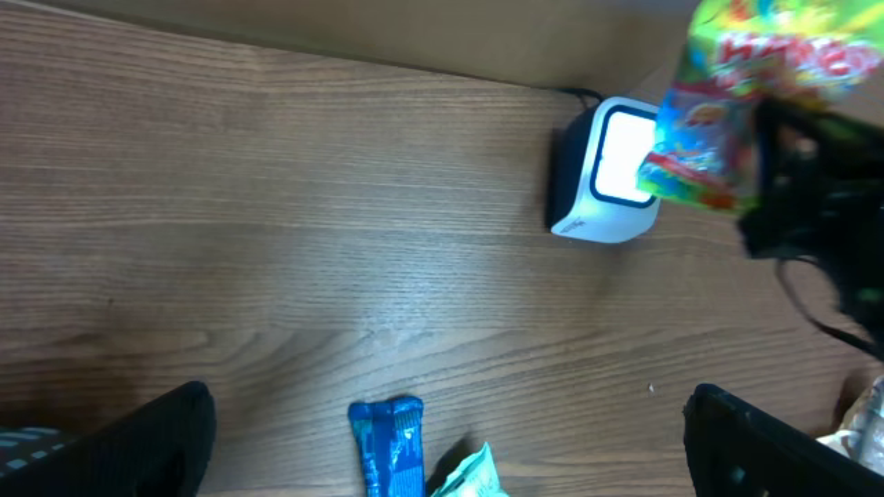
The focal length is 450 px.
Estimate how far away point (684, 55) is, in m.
0.292
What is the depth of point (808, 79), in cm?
27.4
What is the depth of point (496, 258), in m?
0.440
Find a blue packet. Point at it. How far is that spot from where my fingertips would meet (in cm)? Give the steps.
Where the fingertips would meet: pixel (440, 408), depth ≈ 9.5 cm
Blue packet: pixel (384, 421), depth ≈ 36.7 cm
Forward = object depth − fingertip depth = 36.7 − 9.5 = 27.2 cm
Right of the fingertips ≈ -4.9 cm
Down from the fingertips ≈ 10.7 cm
Distance = √(forward² + right² + down²) = √(27.2² + (-4.9)² + 10.7²) = 29.6 cm
